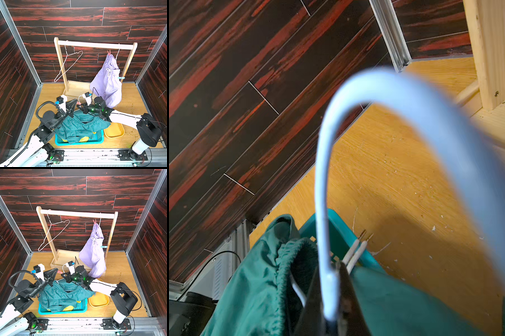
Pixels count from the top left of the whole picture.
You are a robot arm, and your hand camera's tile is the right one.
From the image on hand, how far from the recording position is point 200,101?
448mm

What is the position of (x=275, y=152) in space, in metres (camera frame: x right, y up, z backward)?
(-0.197, 0.046, -0.585)

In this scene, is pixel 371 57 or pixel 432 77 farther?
pixel 371 57

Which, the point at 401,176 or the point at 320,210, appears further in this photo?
the point at 401,176

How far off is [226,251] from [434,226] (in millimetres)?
573

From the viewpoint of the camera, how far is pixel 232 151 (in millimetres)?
525

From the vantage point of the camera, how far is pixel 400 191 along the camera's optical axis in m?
0.35

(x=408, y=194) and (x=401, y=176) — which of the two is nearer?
(x=408, y=194)

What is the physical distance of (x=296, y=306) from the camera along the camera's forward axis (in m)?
0.14

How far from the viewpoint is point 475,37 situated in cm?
27.0

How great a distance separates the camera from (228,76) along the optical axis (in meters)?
0.46

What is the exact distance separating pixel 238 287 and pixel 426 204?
0.923 ft

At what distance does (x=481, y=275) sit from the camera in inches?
8.97

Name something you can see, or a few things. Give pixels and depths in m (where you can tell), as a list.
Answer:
- teal shorts (257, 290): 0.189 m
- white hanger (322, 174)

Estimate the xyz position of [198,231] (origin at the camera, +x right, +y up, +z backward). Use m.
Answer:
(-0.432, -0.184, -0.561)

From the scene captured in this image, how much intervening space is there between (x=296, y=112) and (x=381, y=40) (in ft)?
1.15

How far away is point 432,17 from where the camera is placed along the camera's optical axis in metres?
0.49

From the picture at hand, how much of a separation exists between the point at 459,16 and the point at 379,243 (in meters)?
0.50
